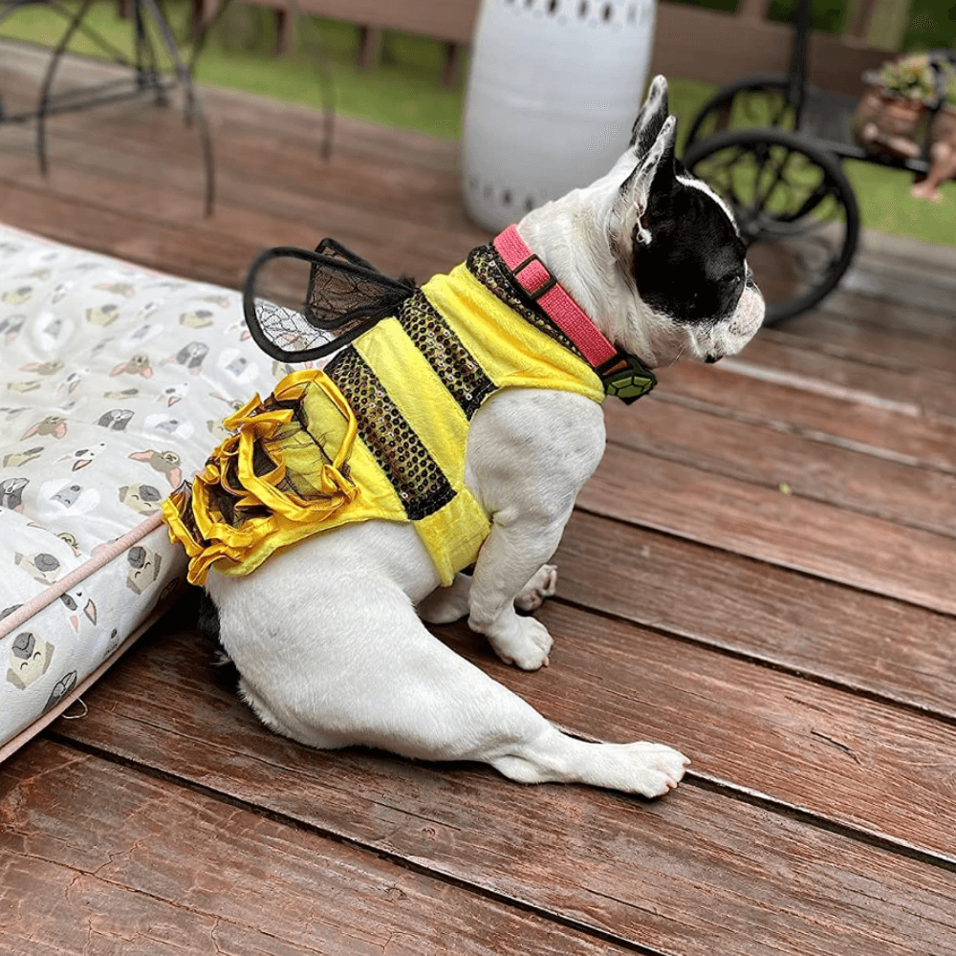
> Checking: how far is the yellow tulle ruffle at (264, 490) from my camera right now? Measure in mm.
Around 1043mm.
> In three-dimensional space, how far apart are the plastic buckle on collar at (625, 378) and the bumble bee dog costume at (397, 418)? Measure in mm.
Around 161mm.
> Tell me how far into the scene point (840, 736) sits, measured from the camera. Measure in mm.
Around 1191mm.
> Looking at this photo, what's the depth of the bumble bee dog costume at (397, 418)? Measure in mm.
Around 1058mm.
